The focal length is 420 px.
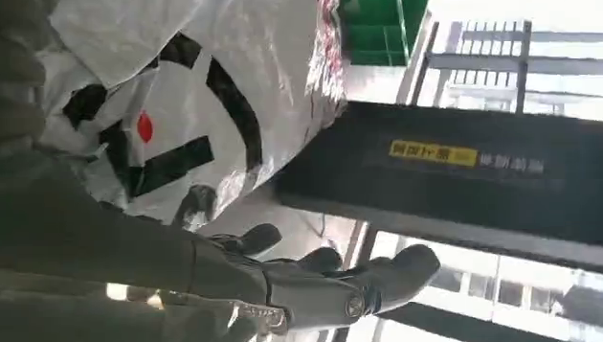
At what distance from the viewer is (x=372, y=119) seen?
0.471 m

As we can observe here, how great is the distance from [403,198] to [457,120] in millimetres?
110

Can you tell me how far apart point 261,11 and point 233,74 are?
5.2 cm

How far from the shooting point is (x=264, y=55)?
31.0 centimetres

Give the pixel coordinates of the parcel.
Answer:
(200, 71)

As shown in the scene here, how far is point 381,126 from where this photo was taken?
1.516 ft

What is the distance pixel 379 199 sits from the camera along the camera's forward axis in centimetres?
41.8

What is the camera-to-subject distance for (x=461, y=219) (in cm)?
38.2

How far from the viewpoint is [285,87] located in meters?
0.337

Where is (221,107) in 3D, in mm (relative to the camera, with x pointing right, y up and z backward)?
(-54, 44, -287)

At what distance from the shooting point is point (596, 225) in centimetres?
34.2

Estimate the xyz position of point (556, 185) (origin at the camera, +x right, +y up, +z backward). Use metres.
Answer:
(0.236, -0.013, -0.368)

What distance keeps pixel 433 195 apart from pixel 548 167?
11.2 cm

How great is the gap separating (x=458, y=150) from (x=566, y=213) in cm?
11.3

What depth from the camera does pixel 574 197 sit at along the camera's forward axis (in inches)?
14.13
